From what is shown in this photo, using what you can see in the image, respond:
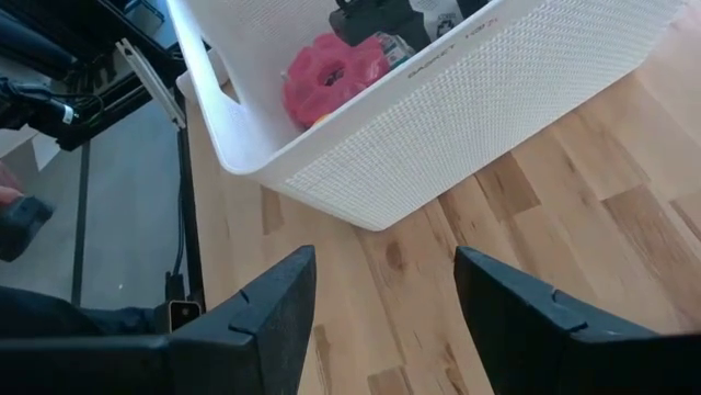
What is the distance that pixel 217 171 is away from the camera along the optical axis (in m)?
0.52

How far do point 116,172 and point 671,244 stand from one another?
2.49m

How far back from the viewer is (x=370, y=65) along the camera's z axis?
383 millimetres

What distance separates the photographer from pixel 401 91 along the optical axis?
0.647 ft

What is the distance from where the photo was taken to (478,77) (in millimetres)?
220

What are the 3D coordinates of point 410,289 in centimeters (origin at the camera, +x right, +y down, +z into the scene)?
(5.3, 9.1, 35.8)

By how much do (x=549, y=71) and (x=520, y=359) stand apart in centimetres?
24.9

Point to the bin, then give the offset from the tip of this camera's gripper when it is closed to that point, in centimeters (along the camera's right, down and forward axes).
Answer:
[439, 121], offset (4.6, -7.1, 13.4)

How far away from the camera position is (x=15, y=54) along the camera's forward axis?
2.38 meters

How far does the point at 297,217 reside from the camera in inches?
17.23

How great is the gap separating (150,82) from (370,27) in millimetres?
439

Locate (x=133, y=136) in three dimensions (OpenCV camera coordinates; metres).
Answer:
(-1.383, -0.379, 2.166)

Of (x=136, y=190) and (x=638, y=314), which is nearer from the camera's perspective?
(x=638, y=314)

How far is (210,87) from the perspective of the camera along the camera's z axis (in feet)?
0.84

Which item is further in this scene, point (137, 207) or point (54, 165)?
point (54, 165)

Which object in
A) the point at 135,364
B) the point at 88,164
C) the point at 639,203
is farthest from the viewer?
the point at 88,164

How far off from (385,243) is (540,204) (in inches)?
6.22

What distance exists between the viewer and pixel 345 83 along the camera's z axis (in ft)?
1.27
